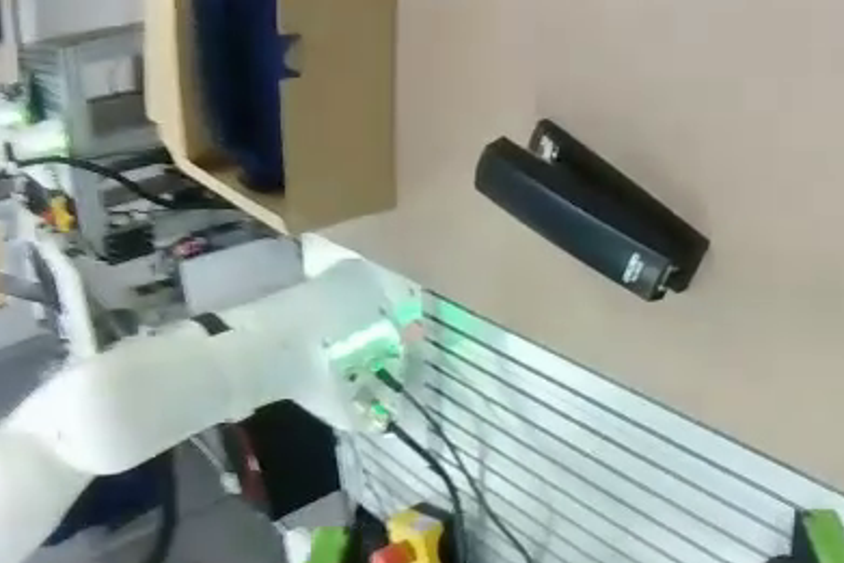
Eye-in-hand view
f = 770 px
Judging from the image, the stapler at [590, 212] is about 119 mm long.
